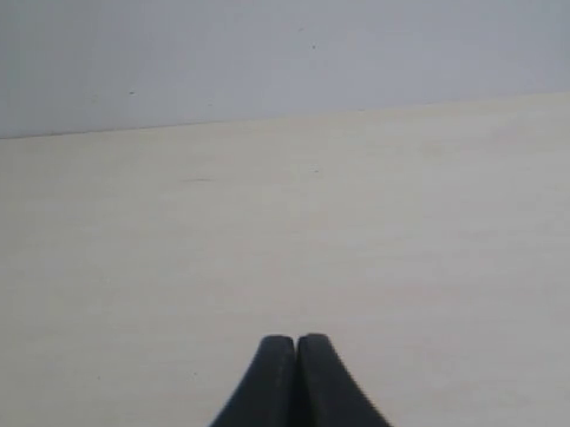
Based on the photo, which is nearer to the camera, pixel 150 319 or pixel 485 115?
pixel 150 319

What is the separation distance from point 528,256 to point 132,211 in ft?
1.095

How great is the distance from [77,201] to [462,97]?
1.489 ft

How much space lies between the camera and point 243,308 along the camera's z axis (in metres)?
0.406

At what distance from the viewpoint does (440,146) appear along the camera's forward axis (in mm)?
604

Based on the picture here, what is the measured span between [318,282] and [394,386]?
10.7cm

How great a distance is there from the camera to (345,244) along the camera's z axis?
46.3 centimetres

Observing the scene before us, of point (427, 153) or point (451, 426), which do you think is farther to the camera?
point (427, 153)

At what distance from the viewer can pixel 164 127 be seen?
27.00 inches

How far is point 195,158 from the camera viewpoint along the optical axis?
61.2 cm

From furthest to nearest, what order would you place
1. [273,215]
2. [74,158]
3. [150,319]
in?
[74,158], [273,215], [150,319]

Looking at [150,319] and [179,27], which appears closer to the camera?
[150,319]

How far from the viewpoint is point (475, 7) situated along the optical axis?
643mm

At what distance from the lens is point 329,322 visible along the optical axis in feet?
1.274

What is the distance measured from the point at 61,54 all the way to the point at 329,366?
621 mm

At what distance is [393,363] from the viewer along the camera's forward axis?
1.161ft

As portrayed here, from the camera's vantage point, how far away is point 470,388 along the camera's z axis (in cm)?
33.5

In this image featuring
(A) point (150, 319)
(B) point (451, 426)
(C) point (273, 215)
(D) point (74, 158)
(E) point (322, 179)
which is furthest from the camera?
(D) point (74, 158)

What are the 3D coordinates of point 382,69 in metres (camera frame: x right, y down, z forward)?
(0.113, -0.167, 0.673)

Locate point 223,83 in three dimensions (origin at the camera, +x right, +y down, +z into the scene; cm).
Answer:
(-7.0, -14.9, 66.7)

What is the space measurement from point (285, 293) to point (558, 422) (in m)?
0.188

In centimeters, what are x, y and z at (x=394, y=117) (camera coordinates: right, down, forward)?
(12.8, -11.2, 67.7)

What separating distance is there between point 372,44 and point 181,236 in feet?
1.072
